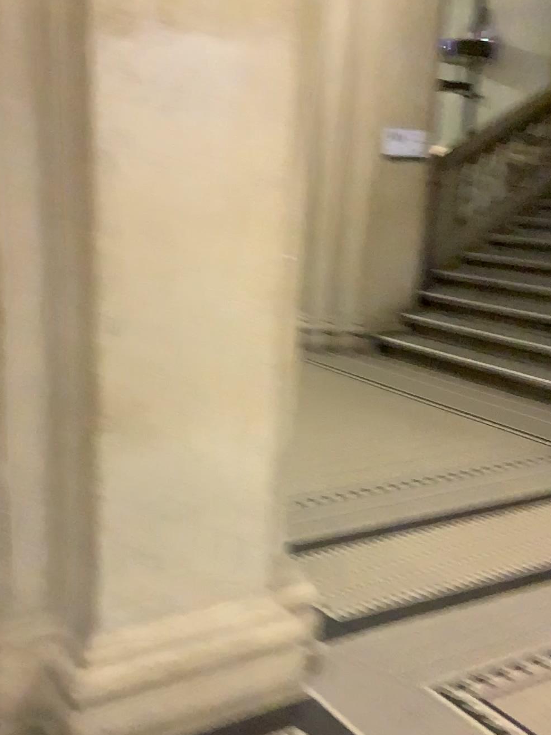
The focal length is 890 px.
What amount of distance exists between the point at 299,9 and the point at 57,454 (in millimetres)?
1304

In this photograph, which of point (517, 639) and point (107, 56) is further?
point (517, 639)

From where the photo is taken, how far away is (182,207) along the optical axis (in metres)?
2.14

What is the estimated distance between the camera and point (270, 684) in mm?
2451

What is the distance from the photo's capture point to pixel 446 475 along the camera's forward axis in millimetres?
4520

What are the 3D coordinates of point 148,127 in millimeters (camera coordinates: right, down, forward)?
(-289, -548, 2051)

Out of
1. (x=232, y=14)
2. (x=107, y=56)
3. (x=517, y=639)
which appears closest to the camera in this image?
(x=107, y=56)

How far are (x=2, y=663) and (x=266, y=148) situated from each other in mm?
1506

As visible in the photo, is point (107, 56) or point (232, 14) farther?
point (232, 14)

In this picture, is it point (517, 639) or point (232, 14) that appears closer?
point (232, 14)

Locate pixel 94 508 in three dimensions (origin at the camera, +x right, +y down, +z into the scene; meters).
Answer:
(-0.45, 0.35, 2.21)

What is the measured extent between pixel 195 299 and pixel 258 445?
0.45 m

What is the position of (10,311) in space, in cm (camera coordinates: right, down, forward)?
(-64, -14, 215)

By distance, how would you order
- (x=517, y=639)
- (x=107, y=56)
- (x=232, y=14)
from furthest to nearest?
(x=517, y=639), (x=232, y=14), (x=107, y=56)

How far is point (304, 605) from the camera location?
2.76 metres

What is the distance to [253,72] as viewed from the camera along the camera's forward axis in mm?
2170

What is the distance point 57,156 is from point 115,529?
0.93 m

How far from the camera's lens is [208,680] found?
7.73ft

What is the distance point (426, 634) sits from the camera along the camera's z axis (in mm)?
2911

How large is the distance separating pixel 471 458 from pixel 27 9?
3460 millimetres

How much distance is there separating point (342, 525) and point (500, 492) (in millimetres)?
964

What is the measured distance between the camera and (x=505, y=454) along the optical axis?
4.92 m

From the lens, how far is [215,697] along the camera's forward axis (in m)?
2.35
